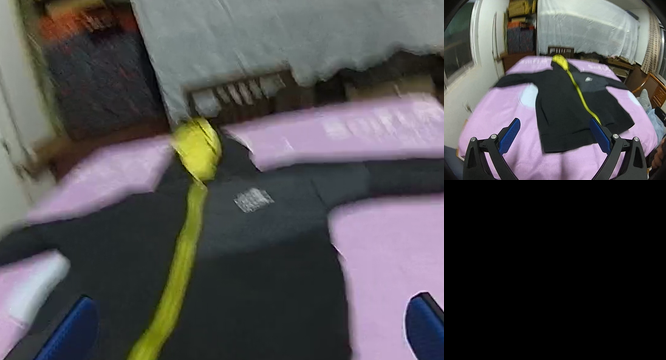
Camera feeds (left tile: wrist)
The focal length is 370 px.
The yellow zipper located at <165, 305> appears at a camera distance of 36.0 cm.
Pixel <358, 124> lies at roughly 72.5 cm from the camera.
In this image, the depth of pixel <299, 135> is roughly 75.1 cm.
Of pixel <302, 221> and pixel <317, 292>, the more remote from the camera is pixel <302, 221>.
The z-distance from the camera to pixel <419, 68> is 120.1 cm.
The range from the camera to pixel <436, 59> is 116.5 cm.
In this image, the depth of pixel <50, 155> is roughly 163.0 cm.
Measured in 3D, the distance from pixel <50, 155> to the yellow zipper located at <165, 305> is 149.6 cm.
